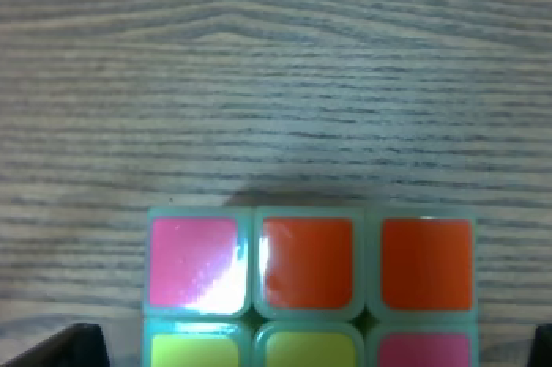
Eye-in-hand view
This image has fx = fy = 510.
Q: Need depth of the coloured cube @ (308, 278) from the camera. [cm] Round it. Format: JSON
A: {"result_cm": 8}
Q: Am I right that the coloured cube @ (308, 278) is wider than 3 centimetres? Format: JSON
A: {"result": false}
